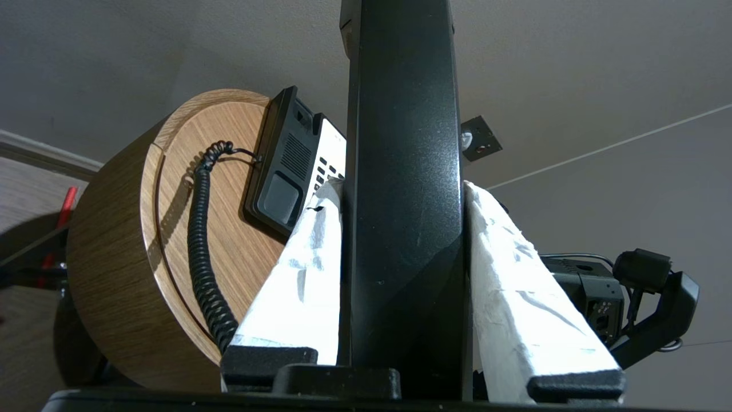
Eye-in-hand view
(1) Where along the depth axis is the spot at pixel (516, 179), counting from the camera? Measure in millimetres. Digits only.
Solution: 1059
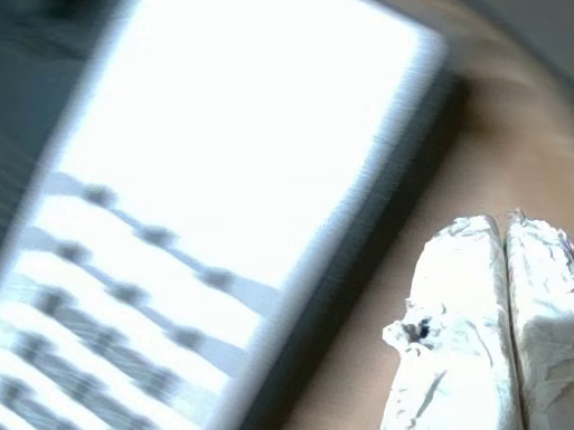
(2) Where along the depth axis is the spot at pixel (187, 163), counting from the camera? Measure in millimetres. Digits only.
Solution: 205
